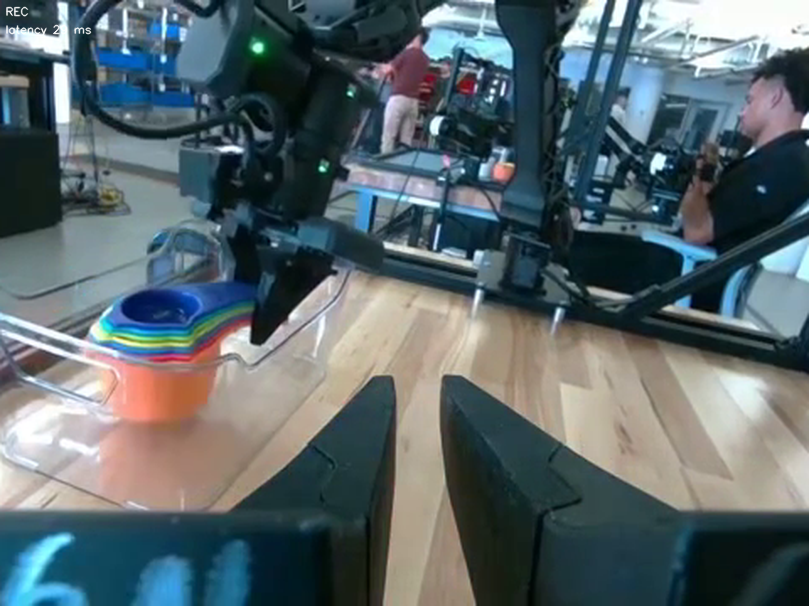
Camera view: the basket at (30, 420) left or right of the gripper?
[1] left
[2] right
1

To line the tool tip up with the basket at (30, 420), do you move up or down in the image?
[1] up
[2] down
2

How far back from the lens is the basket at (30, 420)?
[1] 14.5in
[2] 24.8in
1

